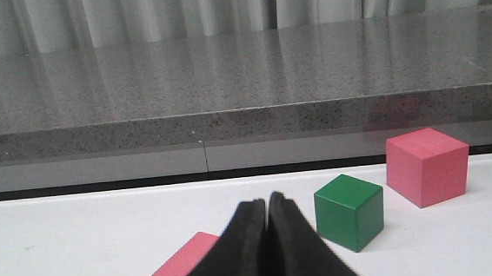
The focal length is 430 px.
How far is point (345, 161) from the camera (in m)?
0.570
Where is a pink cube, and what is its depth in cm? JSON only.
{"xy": [426, 159], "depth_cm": 43.8}
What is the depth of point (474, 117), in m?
0.532
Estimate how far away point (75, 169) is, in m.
0.577
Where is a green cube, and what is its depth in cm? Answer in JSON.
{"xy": [349, 202], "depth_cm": 39.5}
